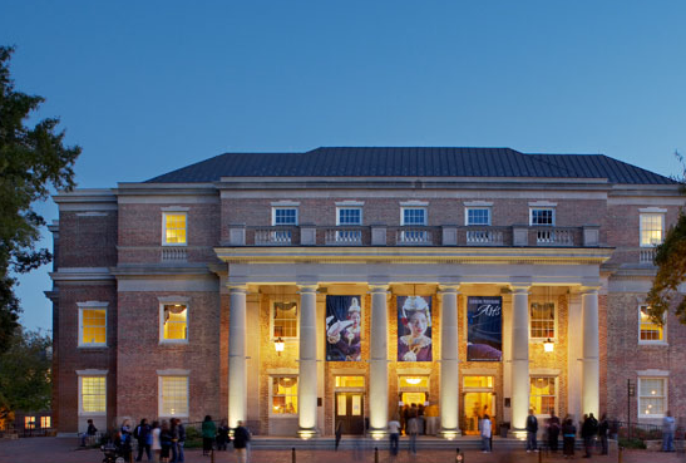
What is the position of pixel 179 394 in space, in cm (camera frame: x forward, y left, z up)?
(4797, 806, -807)

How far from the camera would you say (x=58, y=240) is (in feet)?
168

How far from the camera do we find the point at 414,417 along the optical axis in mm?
43342

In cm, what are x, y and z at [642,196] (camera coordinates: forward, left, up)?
(4787, -1531, 179)

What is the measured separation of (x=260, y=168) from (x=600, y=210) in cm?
1815

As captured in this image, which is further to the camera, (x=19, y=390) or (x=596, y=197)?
(x=19, y=390)

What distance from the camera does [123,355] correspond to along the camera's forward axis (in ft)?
157

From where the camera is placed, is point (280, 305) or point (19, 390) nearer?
point (280, 305)

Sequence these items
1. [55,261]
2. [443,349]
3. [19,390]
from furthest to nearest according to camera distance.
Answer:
[19,390]
[55,261]
[443,349]

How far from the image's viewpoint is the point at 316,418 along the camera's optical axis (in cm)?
4479

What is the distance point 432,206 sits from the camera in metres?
48.0

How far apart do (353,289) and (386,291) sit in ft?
11.3

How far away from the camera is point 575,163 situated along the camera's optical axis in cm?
5279

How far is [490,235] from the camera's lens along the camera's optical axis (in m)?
44.7

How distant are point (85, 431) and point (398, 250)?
18.1 m

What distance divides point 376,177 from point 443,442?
1365 centimetres

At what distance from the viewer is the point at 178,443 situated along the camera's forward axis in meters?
34.3

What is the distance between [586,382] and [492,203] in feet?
33.1

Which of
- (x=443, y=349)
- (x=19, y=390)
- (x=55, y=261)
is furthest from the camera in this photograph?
(x=19, y=390)

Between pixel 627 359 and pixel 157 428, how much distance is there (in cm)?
2371

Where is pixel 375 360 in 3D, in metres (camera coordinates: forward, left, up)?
(43.74, -1.50, -5.91)

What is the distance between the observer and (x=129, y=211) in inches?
1931
